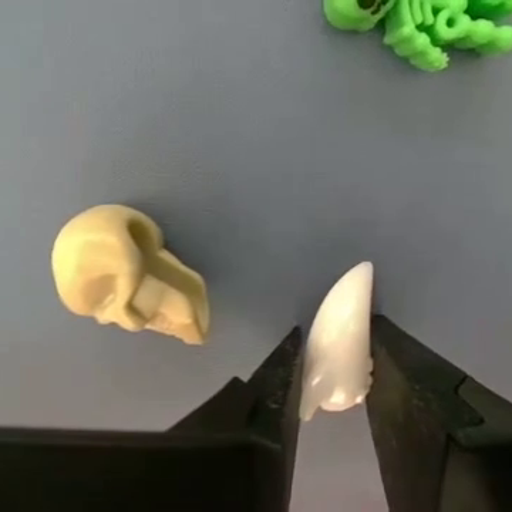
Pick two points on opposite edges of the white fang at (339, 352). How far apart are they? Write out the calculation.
Actual size ≈ 3.2 cm
Opposite edges: (333, 412), (348, 270)
Size in pixels = √((348 − 333)² + (412 − 270)²) = 143 px
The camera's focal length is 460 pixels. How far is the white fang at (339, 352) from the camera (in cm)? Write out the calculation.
Distance = focal length × actual size / size in pixels = 460 × 3.2 / 143 = 10.3 cm
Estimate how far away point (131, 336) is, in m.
0.107
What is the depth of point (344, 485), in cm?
12.2
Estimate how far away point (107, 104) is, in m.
0.091
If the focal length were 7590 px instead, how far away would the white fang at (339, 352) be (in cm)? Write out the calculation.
Distance = focal length × actual size / size in pixels = 7590 × 3.2 / 143 = 169.8 cm
